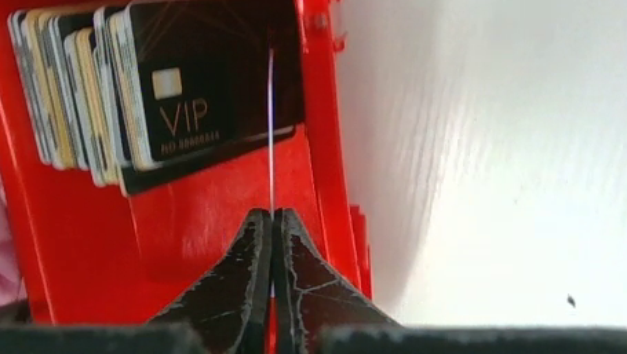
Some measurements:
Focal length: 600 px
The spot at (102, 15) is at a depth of 188 mm.
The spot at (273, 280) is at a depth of 100 mm.
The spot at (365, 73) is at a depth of 257 mm.
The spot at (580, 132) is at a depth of 258 mm.
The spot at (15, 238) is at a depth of 210 mm.
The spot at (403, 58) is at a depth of 254 mm.
